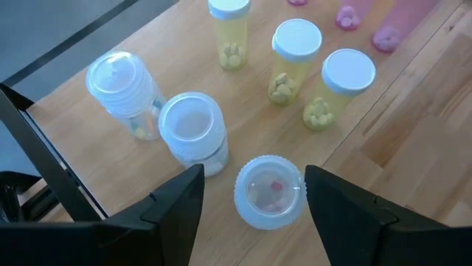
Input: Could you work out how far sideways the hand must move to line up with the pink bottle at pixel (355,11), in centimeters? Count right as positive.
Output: 8.5
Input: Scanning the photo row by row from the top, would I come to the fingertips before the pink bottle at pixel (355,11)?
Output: no
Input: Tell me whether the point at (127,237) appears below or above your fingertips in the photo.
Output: below
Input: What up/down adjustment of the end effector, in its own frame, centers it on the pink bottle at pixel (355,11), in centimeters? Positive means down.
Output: -8.4
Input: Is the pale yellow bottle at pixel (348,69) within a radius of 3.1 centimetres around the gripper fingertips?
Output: no
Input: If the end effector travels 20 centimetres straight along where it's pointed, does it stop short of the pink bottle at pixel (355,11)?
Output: no
